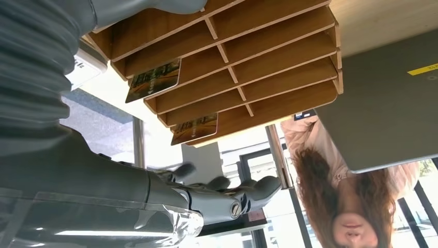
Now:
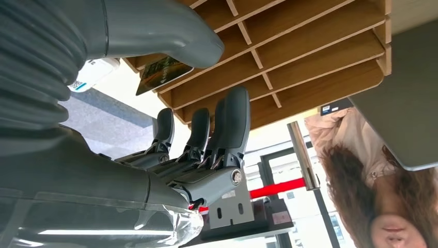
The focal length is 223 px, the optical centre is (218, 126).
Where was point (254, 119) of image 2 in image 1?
[230, 125]
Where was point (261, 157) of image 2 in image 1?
[240, 156]
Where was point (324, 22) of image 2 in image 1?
[290, 48]
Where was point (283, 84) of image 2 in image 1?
[255, 97]
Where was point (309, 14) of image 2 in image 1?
[277, 42]
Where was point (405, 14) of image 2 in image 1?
[363, 38]
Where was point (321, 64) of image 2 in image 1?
[287, 82]
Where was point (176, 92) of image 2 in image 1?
[160, 99]
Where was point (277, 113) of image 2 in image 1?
[250, 121]
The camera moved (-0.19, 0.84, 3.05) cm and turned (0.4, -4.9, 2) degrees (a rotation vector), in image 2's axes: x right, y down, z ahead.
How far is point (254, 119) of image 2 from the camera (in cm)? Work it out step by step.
Match in image 1: (230, 125)
Lens distortion: small
With the camera's turn undone = (230, 125) rotated by (-0.4, 4.9, -2) degrees = (249, 126)
Shift in y = 126 - 119 = 7 px, too small to triangulate
Depth ≈ 25.3 cm
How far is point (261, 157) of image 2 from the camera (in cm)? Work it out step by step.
Match in image 1: (240, 156)
Lens distortion: small
With the camera's turn undone = (240, 156) rotated by (-0.4, 4.9, -2) degrees = (261, 157)
Shift in x = 261 - 261 = 0 px, too small to triangulate
Depth ≈ 381.3 cm
